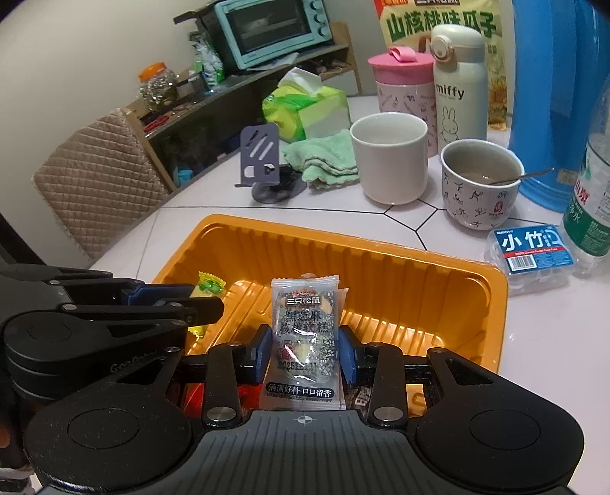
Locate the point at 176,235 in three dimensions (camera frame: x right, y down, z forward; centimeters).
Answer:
(-19.2, -4.2, 39.8)

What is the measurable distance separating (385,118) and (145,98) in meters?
0.96

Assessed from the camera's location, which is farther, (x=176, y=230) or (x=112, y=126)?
(x=112, y=126)

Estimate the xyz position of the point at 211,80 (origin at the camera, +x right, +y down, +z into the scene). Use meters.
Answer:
(-0.368, -0.723, 0.913)

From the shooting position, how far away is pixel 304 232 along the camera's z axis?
0.736ft

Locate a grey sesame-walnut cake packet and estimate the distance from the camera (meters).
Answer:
(303,324), 0.142 meters

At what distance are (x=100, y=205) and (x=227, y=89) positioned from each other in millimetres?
622

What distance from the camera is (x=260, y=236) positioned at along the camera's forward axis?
0.799 ft

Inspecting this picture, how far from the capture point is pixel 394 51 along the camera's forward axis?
0.951ft

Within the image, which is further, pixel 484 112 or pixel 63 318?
pixel 484 112

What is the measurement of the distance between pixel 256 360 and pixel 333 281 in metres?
0.07

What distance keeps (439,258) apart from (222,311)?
0.498ft

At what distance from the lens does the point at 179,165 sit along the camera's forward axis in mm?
1007

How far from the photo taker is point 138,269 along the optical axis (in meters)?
0.38

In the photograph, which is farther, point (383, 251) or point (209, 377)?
point (383, 251)

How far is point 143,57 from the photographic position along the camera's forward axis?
799mm

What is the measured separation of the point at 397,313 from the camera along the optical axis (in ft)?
0.71

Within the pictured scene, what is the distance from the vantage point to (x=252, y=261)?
0.897 ft
